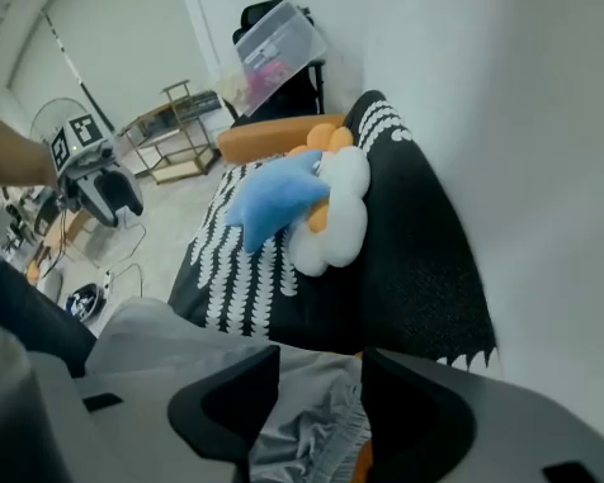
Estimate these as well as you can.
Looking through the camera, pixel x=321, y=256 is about 43 cm away.
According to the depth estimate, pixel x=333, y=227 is 38 cm from the camera.
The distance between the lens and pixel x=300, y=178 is 43 cm.
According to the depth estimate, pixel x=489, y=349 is 10 cm from the camera.
